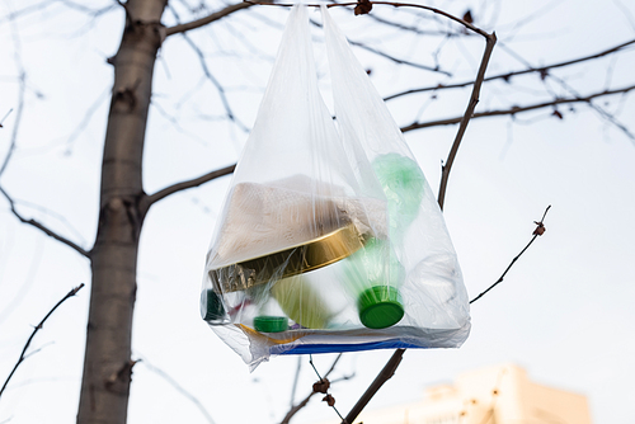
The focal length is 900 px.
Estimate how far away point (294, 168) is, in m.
0.837
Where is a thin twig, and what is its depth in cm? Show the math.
Position in the image: (466, 117)
Opposite edges: (441, 208), (494, 33)
Span in pixels = √((494 − 441)² + (208 − 33)²) = 183 px
Real span ≈ 19.5 cm
Depth = focal length × real span ÷ span in pixels = 900 × 19.5 ÷ 183 = 95.9 cm
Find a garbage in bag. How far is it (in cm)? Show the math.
Position in the image: (330, 224)
Opposite edges: (297, 5), (346, 351)
Span in pixels = √((346 − 297)² + (351 − 5)²) = 349 px
Real span ≈ 32.2 cm
Depth = focal length × real span ÷ span in pixels = 900 × 32.2 ÷ 349 = 83.0 cm
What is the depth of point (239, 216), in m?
0.816
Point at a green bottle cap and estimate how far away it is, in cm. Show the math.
Position in the image: (380, 307)
Opposite edges: (358, 310), (400, 304)
Span in pixels = √((400 − 358)² + (310 − 304)²) = 42 px
Real span ≈ 3.7 cm
Depth = focal length × real span ÷ span in pixels = 900 × 3.7 ÷ 42 = 79.3 cm
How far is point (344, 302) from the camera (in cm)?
81.5
